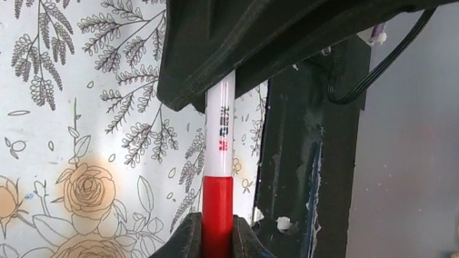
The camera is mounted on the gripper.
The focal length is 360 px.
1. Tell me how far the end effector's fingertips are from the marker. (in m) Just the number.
0.03
